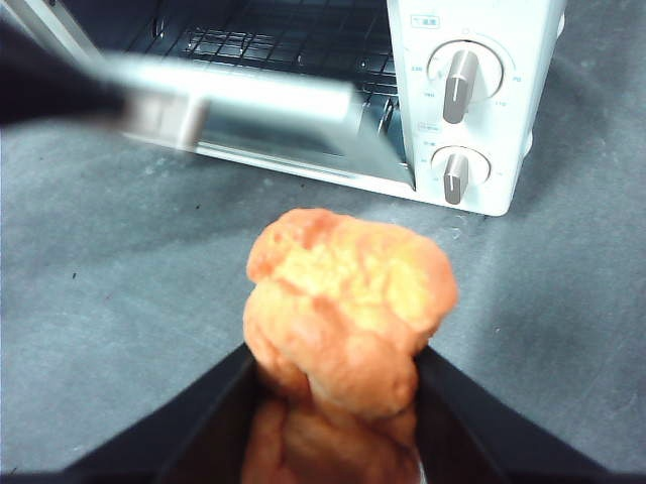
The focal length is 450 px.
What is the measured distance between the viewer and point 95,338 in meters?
0.369

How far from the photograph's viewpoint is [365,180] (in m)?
0.351

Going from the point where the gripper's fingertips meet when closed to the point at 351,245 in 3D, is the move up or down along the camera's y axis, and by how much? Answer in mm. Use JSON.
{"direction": "up", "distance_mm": 29}

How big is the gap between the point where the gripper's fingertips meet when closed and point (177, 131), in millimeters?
174

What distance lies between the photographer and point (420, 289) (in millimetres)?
95

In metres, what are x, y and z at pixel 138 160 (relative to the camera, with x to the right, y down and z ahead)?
(-0.193, -0.080, 0.459)

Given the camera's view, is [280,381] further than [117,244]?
No

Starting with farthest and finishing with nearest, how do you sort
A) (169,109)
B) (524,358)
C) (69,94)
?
(524,358) → (169,109) → (69,94)

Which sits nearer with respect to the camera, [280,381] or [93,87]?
[280,381]

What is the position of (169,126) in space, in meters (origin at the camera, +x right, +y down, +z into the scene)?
(-0.087, -0.061, 0.245)

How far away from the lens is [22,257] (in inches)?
16.83

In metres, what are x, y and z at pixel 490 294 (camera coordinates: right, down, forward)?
(0.112, 0.038, 0.321)

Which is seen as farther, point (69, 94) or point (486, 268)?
point (486, 268)

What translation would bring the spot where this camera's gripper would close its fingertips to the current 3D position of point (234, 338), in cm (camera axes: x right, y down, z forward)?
(-7.4, 4.4, 22.1)

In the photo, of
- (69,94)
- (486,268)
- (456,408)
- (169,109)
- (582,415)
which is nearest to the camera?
(456,408)

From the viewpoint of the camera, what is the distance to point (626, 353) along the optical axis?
28.6cm

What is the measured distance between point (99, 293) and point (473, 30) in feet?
1.144

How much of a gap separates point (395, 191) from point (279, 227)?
0.247 meters

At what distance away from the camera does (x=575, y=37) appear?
419 mm

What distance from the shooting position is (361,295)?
0.097m

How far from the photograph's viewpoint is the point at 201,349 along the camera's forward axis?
0.346 m

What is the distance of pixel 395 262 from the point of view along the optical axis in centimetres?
9.9

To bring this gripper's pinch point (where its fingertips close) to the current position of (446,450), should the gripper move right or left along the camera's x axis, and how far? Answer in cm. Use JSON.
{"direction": "right", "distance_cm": 2.1}

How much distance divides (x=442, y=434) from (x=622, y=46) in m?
0.444

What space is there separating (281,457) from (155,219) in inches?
14.16

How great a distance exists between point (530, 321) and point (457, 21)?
7.87 inches

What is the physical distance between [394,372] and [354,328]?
0.038 feet
